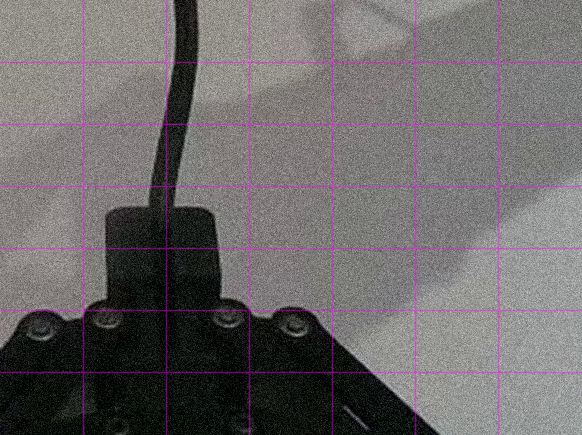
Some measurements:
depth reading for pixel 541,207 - 29 centimeters.
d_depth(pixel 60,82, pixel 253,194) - 5 centimeters.
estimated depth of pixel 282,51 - 33 centimeters.
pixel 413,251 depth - 29 centimeters.
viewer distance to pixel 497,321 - 27 centimeters.
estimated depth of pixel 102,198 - 31 centimeters.
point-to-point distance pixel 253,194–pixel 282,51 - 6 centimeters.
